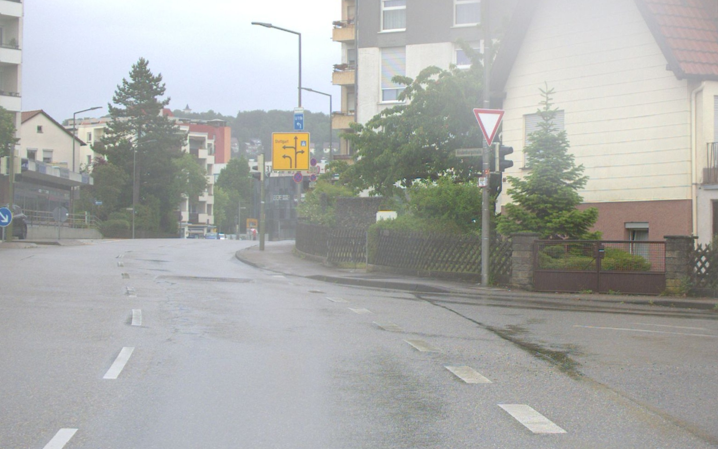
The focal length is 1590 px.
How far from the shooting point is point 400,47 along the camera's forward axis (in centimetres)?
6488

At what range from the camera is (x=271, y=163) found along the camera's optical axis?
62567 mm

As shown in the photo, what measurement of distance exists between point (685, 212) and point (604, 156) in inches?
126

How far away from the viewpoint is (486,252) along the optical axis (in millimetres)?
32409

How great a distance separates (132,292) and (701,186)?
12629 millimetres

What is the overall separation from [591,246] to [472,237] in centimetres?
451

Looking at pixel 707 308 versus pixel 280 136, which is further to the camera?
pixel 280 136

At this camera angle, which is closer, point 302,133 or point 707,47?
point 707,47

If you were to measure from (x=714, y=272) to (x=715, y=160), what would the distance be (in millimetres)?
4596

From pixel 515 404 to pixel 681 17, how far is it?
21.9 metres

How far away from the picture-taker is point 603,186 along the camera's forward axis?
35.6m

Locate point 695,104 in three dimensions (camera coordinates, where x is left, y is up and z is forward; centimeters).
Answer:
(-696, 247, 3273)

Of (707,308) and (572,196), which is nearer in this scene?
(707,308)

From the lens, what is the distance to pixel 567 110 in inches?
1276

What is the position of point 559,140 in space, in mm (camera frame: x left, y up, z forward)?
(-4081, 1700, 32256)

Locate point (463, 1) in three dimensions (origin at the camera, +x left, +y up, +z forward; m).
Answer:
(-4.14, 8.79, 63.05)

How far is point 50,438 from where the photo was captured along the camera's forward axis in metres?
10.6

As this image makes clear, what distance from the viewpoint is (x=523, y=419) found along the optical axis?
11.7 m

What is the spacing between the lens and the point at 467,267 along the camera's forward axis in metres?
33.1

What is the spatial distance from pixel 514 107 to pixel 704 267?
451 inches

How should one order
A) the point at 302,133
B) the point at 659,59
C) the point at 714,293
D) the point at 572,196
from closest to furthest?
the point at 714,293
the point at 572,196
the point at 659,59
the point at 302,133

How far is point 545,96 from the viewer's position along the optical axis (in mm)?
37836

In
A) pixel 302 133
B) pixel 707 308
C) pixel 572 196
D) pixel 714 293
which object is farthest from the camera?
pixel 302 133
